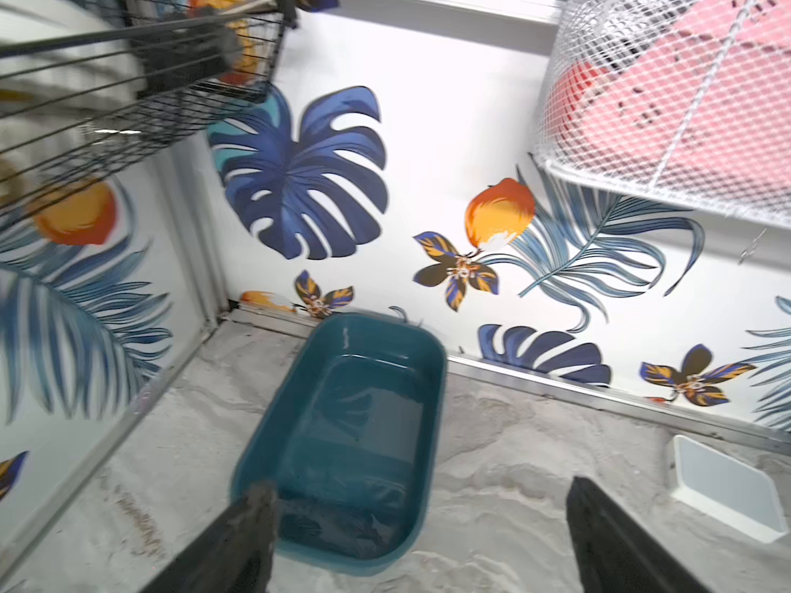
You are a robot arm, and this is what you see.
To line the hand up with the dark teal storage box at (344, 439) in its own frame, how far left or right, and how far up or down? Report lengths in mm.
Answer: Left: 89 millimetres and down: 226 millimetres.
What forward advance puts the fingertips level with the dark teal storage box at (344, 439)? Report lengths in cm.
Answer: 22.8 centimetres.
